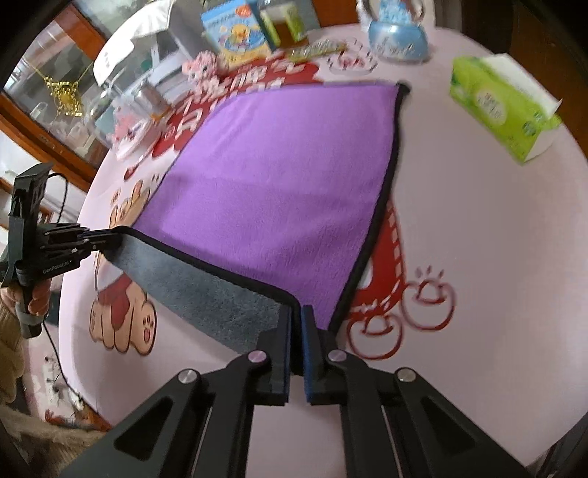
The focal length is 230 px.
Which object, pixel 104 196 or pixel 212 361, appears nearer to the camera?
pixel 212 361

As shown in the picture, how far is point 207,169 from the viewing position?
24.4cm

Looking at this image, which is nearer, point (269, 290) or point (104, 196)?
point (269, 290)

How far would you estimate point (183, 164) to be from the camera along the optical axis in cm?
26.7

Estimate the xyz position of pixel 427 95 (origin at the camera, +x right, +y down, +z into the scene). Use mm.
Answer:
(169, -200, 197)

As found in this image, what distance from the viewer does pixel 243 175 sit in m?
0.220

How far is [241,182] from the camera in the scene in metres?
0.218

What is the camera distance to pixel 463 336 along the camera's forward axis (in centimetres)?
12.0

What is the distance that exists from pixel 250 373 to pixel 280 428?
115 mm

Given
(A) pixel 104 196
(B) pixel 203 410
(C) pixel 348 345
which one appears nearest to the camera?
(B) pixel 203 410

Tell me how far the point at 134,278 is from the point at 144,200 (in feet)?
0.478

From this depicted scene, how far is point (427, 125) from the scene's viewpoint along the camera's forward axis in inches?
7.19

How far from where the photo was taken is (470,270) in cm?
13.2

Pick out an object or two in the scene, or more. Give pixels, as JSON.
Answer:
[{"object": "green tissue box", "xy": [503, 110]}, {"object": "blue snow globe", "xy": [399, 36]}, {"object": "picture box", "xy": [235, 33]}, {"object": "pink toy", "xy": [201, 68]}]

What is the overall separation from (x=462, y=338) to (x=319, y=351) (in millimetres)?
119

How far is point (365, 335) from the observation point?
0.470 feet

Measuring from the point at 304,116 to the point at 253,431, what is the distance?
320 mm

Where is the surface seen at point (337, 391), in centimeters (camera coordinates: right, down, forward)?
(1.5, 4.7, 6.5)
